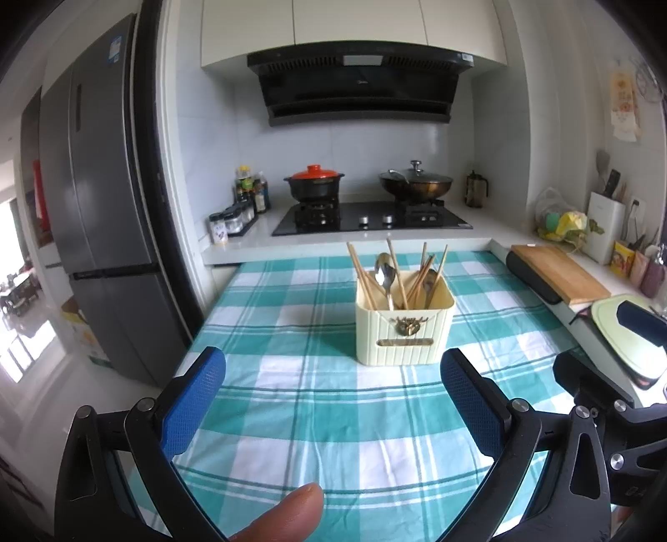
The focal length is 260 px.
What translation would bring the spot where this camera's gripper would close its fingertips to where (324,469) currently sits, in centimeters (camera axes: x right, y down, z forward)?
(-0.8, 22.4, 14.4)

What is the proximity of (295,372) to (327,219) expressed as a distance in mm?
694

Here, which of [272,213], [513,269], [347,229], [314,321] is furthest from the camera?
[272,213]

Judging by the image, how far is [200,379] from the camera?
3.40 inches

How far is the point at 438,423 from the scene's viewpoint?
0.318 meters

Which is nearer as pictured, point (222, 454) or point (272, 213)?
point (222, 454)

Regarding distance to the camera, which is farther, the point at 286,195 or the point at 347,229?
the point at 286,195

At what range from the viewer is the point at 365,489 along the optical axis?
0.243 meters

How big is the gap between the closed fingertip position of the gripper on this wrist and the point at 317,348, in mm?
375

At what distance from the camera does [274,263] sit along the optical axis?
823 millimetres

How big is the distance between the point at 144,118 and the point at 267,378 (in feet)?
2.745

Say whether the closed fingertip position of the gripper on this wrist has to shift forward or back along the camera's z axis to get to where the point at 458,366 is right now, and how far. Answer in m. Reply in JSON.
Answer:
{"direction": "back", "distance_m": 0.039}

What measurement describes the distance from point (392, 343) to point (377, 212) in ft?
2.525

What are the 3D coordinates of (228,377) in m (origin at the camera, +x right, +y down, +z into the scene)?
(-0.192, 0.189, 0.425)

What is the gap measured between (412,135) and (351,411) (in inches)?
50.18

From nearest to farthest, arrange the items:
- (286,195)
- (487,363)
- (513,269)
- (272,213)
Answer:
(487,363)
(513,269)
(272,213)
(286,195)

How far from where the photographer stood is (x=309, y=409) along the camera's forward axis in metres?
0.366

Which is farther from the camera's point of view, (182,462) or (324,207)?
(324,207)

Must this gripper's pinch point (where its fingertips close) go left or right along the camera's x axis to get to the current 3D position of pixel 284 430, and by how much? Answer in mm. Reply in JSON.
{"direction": "left", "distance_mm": 70}

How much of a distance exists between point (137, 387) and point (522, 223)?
89.49 inches

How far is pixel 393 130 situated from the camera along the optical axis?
1.131 m

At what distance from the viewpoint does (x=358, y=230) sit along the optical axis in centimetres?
89.2

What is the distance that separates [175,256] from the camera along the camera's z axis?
0.765 metres

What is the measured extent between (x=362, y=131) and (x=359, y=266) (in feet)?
3.201

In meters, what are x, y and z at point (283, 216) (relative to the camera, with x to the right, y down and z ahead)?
(-0.216, -0.267, 1.124)

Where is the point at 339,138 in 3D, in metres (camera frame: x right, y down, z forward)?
(0.039, -0.692, 1.164)

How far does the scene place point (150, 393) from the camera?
1175mm
